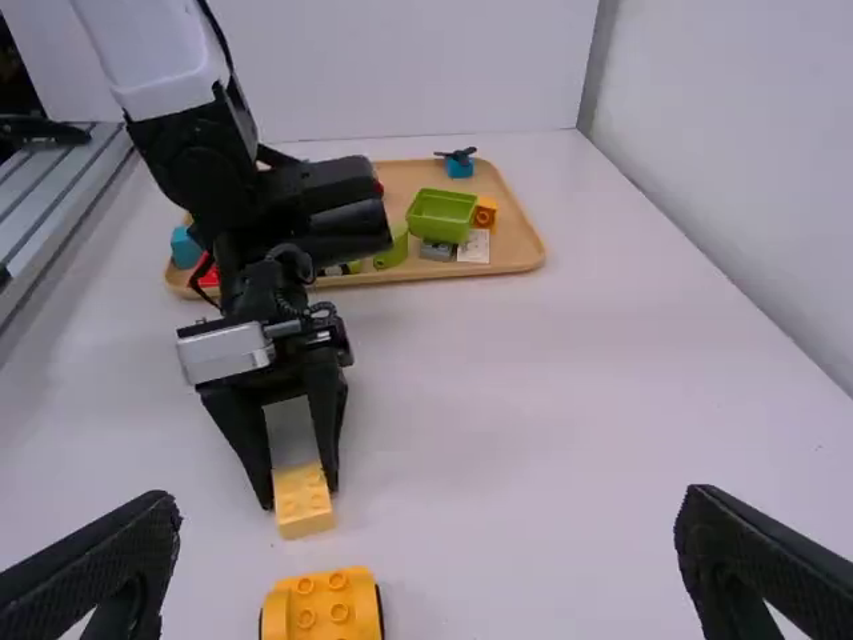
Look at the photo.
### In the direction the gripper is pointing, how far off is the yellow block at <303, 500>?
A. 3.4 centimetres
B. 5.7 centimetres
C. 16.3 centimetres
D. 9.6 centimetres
C

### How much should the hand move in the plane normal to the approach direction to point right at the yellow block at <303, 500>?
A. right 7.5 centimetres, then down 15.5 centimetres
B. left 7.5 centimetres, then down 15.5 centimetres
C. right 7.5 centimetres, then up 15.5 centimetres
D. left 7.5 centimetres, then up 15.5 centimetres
B

